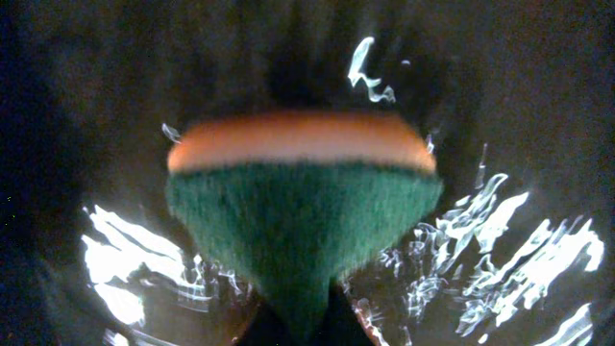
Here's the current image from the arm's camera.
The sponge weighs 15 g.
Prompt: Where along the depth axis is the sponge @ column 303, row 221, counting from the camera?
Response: 3.0 inches

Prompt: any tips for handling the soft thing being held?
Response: squeeze gently, it compresses easily

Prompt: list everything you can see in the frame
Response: sponge, dark shiny surface, gripper tips

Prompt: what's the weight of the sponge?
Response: The sponge weighs 15 g.

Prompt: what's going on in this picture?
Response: A green and orange sponge is pinched at the bottom of the view, over a dark glossy surface with bright reflections.

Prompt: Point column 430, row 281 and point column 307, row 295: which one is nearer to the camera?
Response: point column 307, row 295

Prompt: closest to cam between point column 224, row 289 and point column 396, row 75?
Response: point column 396, row 75

